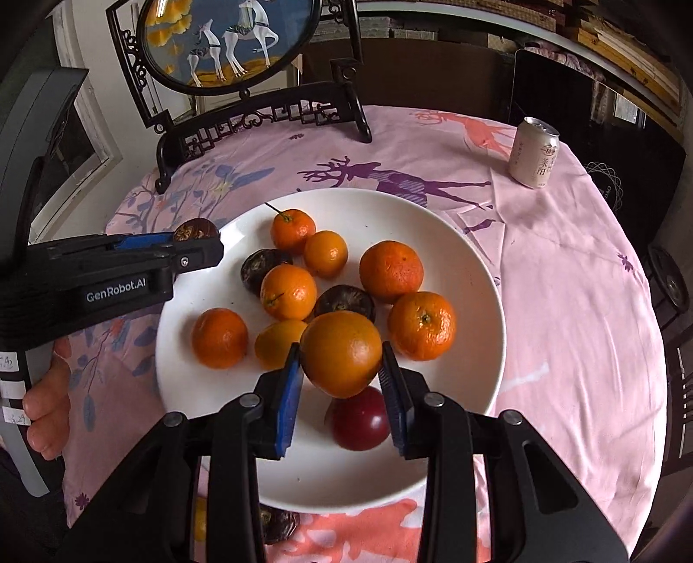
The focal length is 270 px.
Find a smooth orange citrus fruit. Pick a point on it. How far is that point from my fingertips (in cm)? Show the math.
Where the fingertips would meet: pixel (345, 356), depth ≈ 12.9 cm
Smooth orange citrus fruit: pixel (422, 325), depth ≈ 15.0 cm
Ahead = object depth − fingertip depth = 15.0 − 12.9 = 2.1 cm
Right of the fingertips ≈ 4.5 cm
Down from the fingertips ≈ -1.2 cm
Distance = √(ahead² + right² + down²) = √(2.1² + 4.5² + (-1.2)²) = 5.1 cm
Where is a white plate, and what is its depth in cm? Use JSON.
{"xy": [321, 477], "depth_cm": 12.6}
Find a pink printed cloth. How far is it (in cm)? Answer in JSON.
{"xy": [571, 294], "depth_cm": 18.1}
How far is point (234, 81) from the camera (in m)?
0.314
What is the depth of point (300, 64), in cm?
83.1
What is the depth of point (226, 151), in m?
0.408
